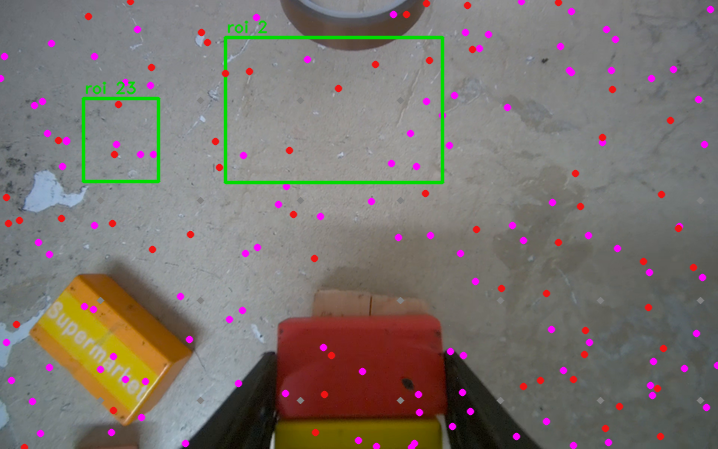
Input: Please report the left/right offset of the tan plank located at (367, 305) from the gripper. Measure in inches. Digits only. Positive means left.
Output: -0.2
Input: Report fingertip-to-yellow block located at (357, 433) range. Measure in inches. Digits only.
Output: 0.7
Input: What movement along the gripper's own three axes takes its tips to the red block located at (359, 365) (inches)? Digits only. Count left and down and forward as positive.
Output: -0.1, -0.2, -0.1
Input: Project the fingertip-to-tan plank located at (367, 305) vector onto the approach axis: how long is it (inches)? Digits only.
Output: 0.8
